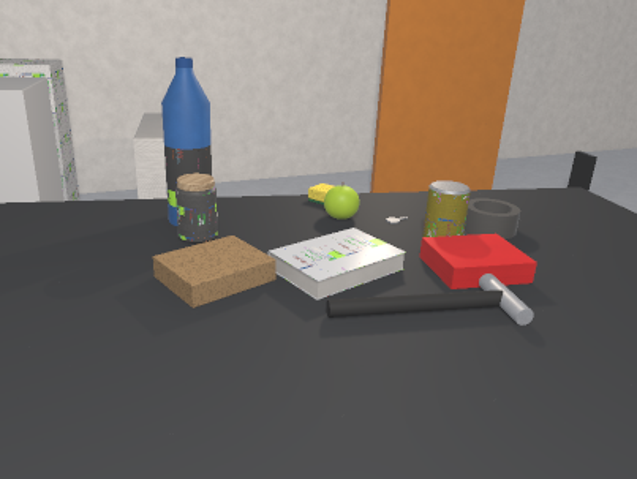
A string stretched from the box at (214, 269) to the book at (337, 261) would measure 7.7 in.
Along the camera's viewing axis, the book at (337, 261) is 34.3 in out.
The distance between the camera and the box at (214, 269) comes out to 32.0 in.
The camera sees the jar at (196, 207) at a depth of 37.6 in.
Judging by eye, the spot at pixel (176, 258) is 33.1 in from the camera.
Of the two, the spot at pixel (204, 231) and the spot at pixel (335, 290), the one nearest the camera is the spot at pixel (335, 290).
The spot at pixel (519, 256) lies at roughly 35.7 in from the camera.
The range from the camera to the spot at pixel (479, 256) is 35.4 in.
